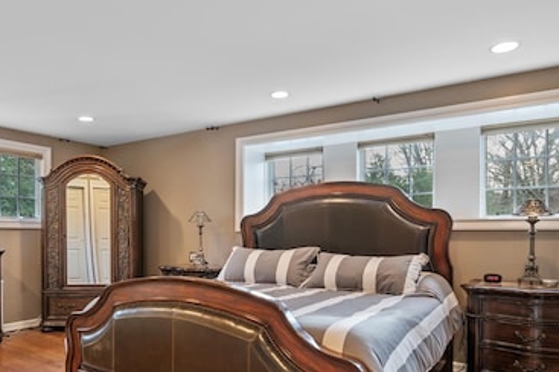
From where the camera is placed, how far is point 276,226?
4.55m

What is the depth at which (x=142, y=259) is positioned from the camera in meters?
5.61

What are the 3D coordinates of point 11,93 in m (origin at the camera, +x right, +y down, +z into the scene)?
(-2.37, -0.81, 3.85)

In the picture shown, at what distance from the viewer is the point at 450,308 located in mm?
3411

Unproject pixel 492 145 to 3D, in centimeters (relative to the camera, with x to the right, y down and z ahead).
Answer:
(177, -32, 418)

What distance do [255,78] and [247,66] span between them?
0.27 metres

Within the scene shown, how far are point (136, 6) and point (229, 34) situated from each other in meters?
0.62

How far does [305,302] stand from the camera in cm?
297

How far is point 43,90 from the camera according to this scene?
3.83m

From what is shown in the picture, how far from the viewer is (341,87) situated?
4075 mm

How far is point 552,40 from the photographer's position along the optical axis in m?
3.31

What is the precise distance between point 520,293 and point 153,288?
2420 millimetres

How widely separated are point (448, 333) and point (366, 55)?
2.01 metres

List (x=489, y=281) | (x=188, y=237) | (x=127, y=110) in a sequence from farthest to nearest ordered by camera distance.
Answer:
(x=188, y=237) → (x=127, y=110) → (x=489, y=281)

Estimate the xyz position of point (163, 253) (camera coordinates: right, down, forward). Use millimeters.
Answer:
(-1467, 855, 5530)

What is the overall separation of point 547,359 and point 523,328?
228 millimetres

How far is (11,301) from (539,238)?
527cm

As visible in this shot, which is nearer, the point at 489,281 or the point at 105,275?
the point at 489,281

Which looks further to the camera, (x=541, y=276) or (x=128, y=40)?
(x=541, y=276)

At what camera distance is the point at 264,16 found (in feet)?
9.06

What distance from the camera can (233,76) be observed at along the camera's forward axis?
3.71 meters

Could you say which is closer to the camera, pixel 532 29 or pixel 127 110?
pixel 532 29

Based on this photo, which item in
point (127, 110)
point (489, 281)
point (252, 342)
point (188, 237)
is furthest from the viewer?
point (188, 237)
